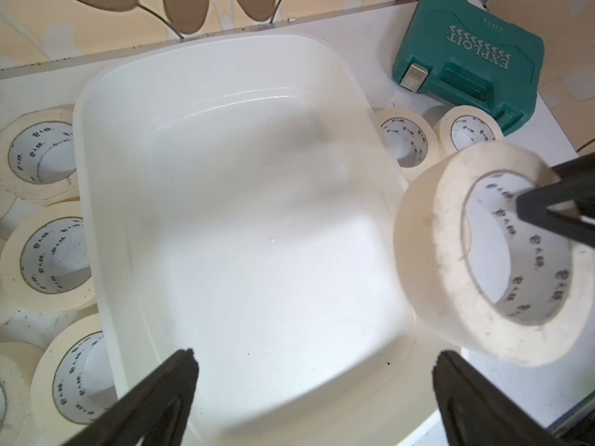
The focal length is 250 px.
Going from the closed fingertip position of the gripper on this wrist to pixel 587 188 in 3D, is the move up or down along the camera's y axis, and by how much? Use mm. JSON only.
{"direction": "up", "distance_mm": 67}

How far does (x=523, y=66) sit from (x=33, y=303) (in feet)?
2.45

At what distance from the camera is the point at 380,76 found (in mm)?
432

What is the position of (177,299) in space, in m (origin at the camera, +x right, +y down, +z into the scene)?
(-0.147, 0.089, 0.323)

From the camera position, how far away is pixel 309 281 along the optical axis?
1.108 feet

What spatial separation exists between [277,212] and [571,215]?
292mm

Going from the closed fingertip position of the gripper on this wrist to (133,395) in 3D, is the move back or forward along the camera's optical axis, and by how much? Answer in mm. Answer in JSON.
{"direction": "back", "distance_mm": 21}

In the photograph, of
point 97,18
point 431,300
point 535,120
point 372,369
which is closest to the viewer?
point 431,300

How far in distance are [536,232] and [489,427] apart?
142 mm

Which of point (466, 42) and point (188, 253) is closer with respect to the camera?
point (188, 253)

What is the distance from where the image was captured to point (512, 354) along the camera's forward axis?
12.0 cm

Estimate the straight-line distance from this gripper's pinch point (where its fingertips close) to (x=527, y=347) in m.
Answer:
0.12

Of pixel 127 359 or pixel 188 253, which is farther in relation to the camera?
pixel 188 253

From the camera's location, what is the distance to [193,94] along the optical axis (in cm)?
36.6

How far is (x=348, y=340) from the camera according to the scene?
1.056ft

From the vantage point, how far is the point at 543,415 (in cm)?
31.4

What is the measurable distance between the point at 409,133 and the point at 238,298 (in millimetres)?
351

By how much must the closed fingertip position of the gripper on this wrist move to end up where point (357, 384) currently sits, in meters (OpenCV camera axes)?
(0.068, 0.138, 0.210)

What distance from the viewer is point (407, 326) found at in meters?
0.32

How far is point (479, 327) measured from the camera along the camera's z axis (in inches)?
4.65

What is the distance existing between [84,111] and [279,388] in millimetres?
365

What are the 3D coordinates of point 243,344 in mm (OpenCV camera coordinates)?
(-66, 140, 314)

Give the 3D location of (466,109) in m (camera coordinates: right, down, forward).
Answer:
(0.280, -0.175, 0.389)

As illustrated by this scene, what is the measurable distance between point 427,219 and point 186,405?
5.09 inches

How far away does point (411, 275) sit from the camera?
13.9cm

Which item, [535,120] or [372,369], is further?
[535,120]

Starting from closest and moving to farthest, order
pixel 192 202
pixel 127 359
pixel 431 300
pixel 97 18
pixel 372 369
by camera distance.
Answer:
pixel 431 300, pixel 127 359, pixel 372 369, pixel 192 202, pixel 97 18
